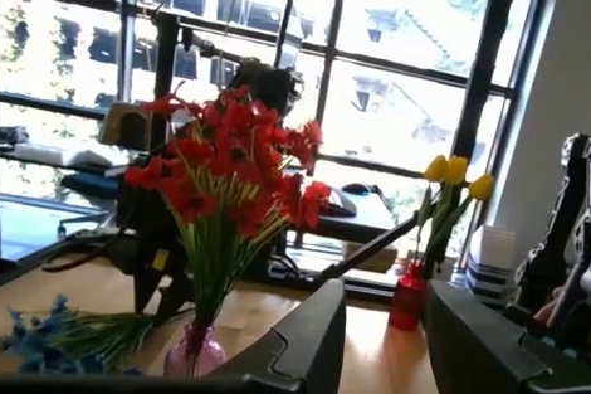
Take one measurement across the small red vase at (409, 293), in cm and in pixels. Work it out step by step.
Physical size ≈ 12.7 cm
Edges: (402, 328), (416, 262)
Size in pixels = √((416 - 402)² + (328 - 262)²) = 67 px
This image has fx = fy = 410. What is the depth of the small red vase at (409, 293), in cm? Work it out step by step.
Distance = focal length × physical size / size in pixels = 410 × 12.7 / 67 = 77.7 cm
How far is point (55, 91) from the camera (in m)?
2.802
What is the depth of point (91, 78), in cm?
281.8
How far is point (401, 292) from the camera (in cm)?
76.2
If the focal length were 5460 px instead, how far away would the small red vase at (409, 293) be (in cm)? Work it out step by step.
Distance = focal length × physical size / size in pixels = 5460 × 12.7 / 67 = 1035.0 cm
